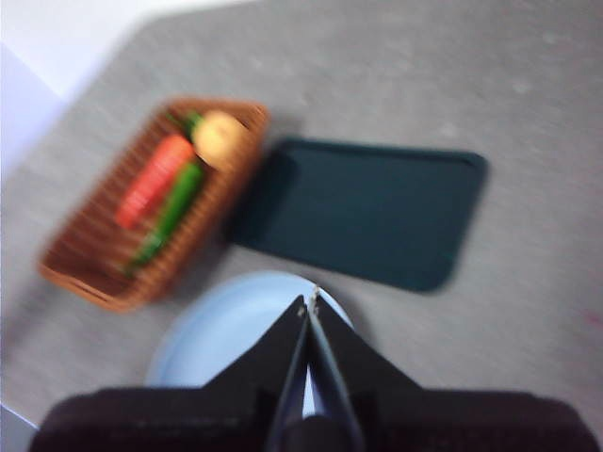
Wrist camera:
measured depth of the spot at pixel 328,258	43.0 centimetres
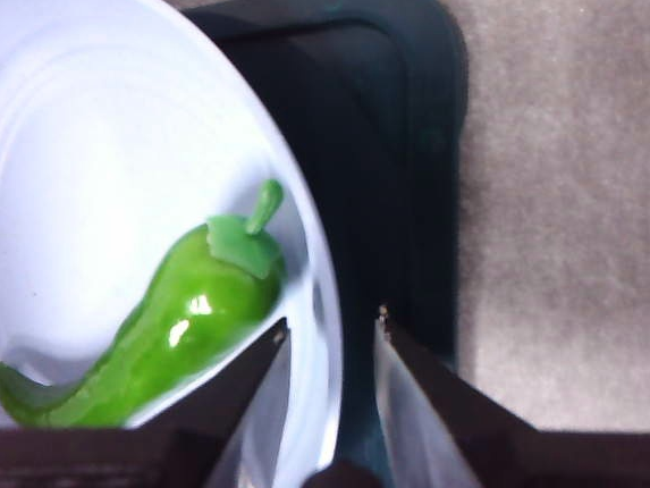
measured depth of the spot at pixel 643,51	10.2 centimetres
